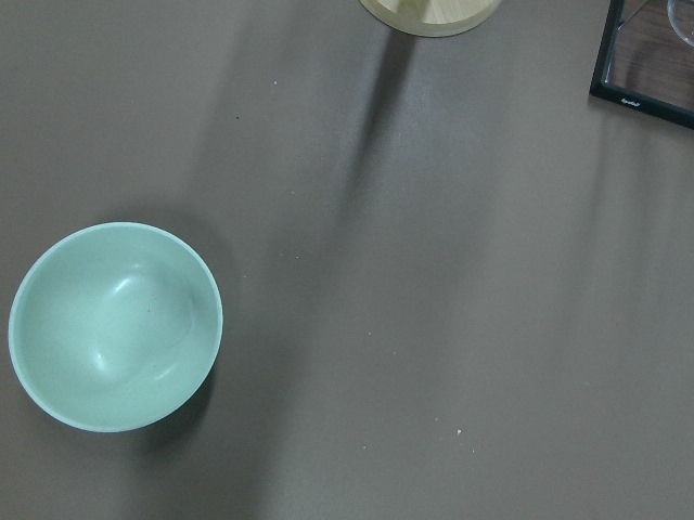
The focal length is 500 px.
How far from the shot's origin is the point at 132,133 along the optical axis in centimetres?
40.4

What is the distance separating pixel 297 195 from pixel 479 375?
20.4 cm

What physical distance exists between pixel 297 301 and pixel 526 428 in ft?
0.67

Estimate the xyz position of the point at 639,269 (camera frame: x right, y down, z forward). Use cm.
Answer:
(24.4, 0.9, 42.0)

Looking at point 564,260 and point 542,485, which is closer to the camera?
point 542,485

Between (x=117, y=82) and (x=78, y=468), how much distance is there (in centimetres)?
29.9

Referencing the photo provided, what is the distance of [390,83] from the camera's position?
0.43m

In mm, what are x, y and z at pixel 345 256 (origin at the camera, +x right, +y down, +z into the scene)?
(-2, -2, 401)

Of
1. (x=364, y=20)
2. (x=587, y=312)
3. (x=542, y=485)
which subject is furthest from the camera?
(x=364, y=20)

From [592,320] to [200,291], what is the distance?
0.31 meters

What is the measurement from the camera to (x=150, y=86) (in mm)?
412

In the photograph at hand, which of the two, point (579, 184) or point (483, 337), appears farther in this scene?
point (579, 184)

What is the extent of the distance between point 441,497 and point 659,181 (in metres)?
0.32

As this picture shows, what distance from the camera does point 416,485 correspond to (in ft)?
1.23

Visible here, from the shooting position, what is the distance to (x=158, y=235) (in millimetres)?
339

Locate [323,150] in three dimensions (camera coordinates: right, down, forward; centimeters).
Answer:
(-2.0, -9.0, 41.5)

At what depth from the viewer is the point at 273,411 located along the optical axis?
0.38m

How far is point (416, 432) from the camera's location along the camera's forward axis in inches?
15.06

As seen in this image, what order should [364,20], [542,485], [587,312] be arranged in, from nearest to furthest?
1. [542,485]
2. [587,312]
3. [364,20]

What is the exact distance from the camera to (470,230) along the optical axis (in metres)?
0.41

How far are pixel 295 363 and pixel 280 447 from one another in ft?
0.20

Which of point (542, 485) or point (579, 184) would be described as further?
point (579, 184)

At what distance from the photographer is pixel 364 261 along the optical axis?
0.40 m
